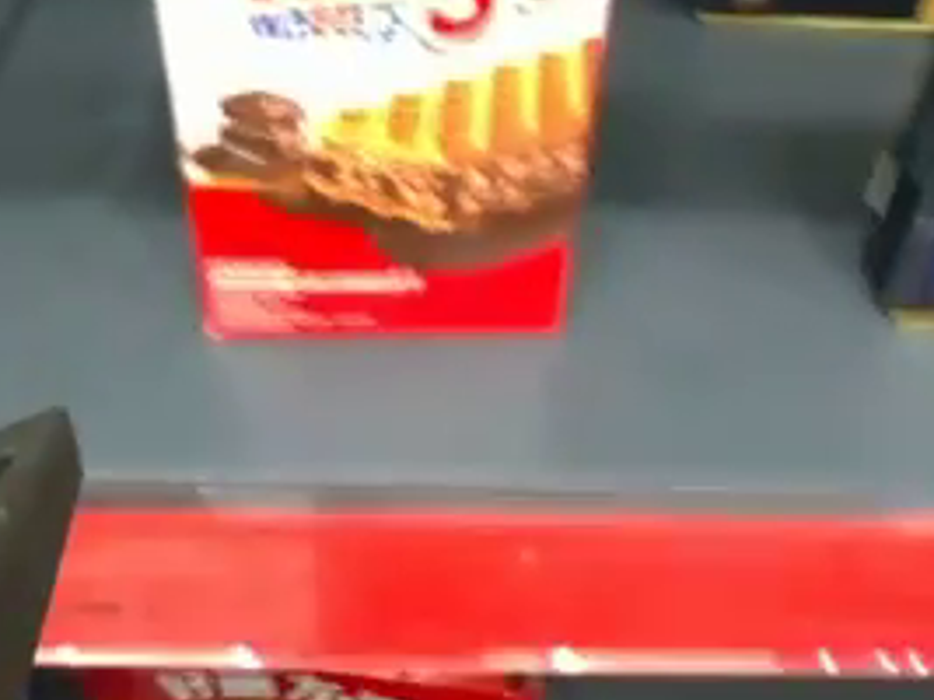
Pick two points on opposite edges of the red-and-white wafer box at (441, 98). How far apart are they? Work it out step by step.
Real size ≈ 10.1 cm
Edges: (169, 98), (599, 98)
Apparent size = 599 - 169 = 430 px
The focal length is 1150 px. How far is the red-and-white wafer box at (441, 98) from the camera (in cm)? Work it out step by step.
Depth = focal length * real size / apparent size = 1150 * 10.1 / 430 = 27.0 cm
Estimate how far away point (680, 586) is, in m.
0.29
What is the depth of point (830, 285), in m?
0.35
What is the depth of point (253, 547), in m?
0.28
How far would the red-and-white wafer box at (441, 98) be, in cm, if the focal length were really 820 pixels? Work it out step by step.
Depth = focal length * real size / apparent size = 820 * 10.1 / 430 = 19.3 cm
